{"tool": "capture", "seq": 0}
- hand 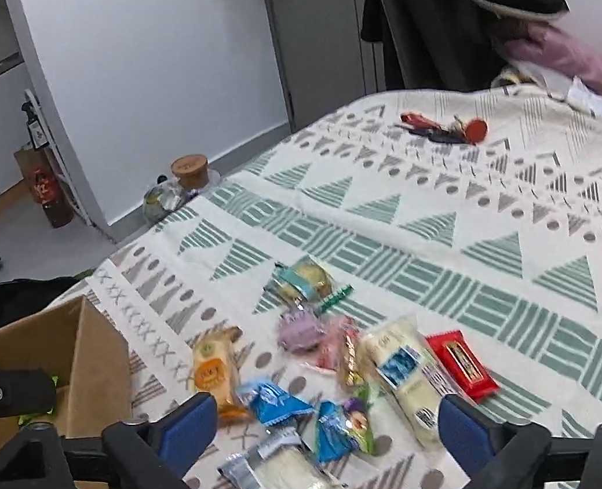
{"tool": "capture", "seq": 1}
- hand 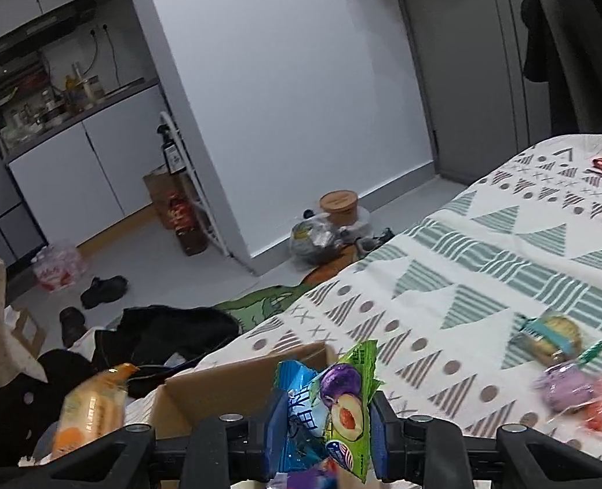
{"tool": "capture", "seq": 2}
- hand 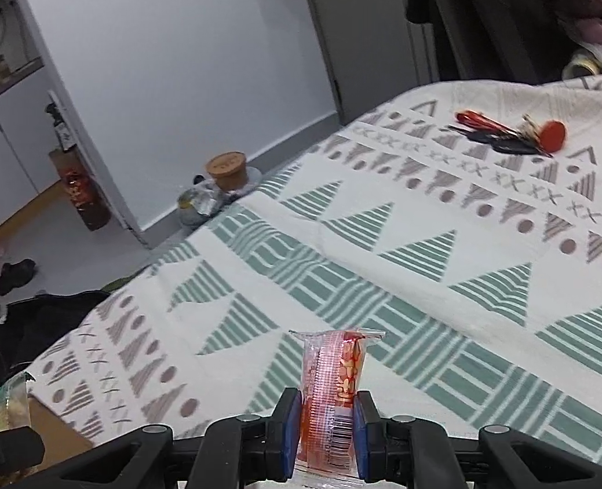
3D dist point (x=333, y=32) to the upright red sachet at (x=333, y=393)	64.1 inches
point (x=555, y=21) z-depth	26.4 inches
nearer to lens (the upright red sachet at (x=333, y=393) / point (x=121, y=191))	The upright red sachet at (x=333, y=393)
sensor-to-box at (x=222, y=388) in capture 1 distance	13.6 inches
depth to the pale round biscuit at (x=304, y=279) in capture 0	17.1 inches
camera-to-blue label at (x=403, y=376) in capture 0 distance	12.0 inches
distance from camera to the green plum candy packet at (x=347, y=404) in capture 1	5.1 inches
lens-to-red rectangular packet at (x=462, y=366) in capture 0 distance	12.0 inches
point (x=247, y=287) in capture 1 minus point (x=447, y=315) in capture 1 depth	42.6 inches
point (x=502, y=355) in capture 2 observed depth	10.8 inches
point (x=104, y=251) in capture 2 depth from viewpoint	62.2 inches
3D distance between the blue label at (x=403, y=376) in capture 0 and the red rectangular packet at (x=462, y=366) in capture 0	1.9 inches
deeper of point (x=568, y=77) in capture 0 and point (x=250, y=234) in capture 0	Point (x=568, y=77) in capture 0
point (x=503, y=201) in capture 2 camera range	15.8 inches
